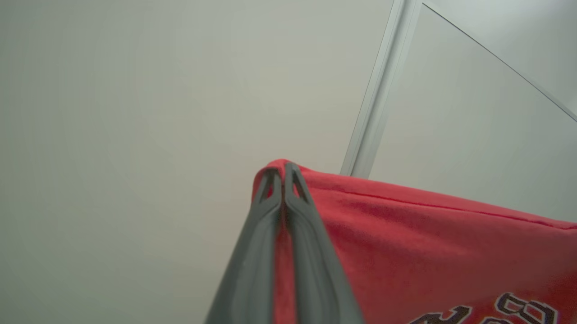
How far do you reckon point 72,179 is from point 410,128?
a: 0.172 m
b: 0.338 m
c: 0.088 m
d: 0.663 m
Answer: d
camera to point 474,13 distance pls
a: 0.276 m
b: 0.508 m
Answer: b
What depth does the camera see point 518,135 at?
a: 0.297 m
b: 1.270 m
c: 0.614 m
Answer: c
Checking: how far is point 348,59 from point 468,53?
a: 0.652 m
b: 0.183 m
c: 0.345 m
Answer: c
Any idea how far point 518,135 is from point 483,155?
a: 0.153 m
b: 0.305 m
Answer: a
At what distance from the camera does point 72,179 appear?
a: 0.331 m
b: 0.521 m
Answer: a
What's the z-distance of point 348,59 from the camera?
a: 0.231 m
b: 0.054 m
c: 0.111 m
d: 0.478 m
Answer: d
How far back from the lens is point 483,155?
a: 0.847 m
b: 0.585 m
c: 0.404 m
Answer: b
